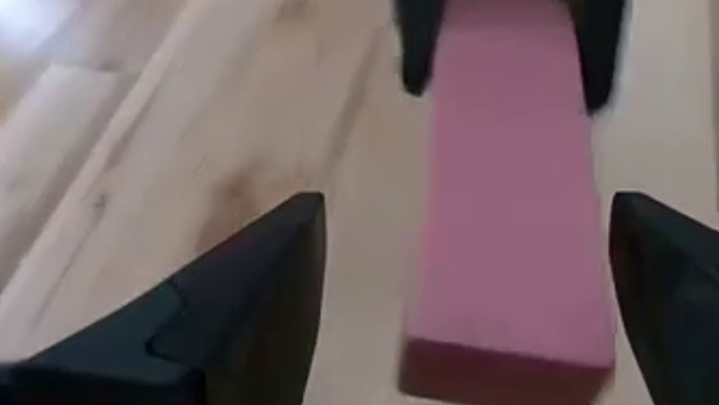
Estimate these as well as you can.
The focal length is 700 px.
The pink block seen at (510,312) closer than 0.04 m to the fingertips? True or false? True
